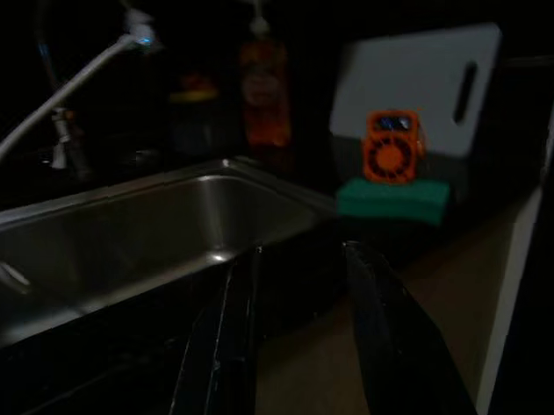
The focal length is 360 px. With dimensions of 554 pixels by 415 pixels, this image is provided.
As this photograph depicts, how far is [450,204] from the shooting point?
375 mm

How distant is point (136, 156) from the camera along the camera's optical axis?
2.187 feet

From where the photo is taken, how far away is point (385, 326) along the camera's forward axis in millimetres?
73

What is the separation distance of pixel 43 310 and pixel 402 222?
0.56 m

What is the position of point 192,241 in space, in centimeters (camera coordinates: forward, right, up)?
(68.2, -16.4, -6.6)

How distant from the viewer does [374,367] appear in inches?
3.04

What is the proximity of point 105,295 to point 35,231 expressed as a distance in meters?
0.15

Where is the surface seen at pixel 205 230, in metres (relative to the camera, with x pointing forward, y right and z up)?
(0.683, -0.139, -0.044)

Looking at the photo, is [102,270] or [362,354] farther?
[102,270]

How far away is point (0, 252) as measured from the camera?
51.7 cm

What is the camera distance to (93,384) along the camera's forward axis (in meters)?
0.20

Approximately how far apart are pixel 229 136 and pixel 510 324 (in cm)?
62.1

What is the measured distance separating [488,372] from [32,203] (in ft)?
2.77

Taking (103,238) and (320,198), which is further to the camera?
(103,238)

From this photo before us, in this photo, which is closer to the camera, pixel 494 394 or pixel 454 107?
pixel 454 107

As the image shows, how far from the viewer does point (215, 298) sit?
0.08 meters

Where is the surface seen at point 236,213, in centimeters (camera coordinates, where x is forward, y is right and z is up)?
(65.6, -7.6, -1.1)

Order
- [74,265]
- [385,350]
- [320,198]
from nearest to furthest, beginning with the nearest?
[385,350] < [320,198] < [74,265]

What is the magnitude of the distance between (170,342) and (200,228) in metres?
0.47

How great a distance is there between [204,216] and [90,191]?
0.652 feet

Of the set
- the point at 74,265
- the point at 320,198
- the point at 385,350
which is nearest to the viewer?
the point at 385,350

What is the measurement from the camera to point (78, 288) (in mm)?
586

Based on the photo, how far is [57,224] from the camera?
21.81 inches
